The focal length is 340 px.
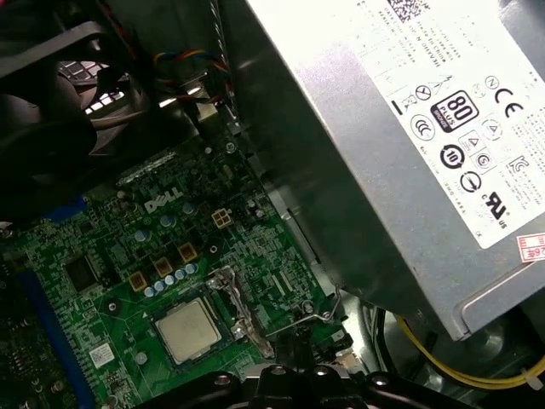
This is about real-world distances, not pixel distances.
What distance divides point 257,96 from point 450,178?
0.09 m

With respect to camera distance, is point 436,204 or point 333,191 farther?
point 333,191

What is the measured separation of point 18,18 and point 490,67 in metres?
0.13

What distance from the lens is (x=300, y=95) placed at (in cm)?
9.6

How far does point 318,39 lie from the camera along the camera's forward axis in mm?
95

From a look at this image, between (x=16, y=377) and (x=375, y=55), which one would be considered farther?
(x=16, y=377)

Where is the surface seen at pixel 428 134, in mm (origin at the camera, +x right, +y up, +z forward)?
(43, 20, 92)

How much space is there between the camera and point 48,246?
8.75 inches

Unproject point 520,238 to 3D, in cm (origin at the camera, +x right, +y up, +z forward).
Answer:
(6.6, -0.8, 8.8)

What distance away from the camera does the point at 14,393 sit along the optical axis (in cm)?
16.3

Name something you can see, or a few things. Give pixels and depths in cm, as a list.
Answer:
- cpu (190, 328): 21.3 cm
- grey power-supply box (409, 153): 9.1 cm

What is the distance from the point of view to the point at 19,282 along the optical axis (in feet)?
0.67

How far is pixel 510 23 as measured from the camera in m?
0.10

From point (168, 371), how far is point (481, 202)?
0.20 m

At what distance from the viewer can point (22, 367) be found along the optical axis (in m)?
0.17

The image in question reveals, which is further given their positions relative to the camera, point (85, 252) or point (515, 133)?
point (85, 252)

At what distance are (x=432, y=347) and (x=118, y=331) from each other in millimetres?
209

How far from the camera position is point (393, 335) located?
0.760 feet
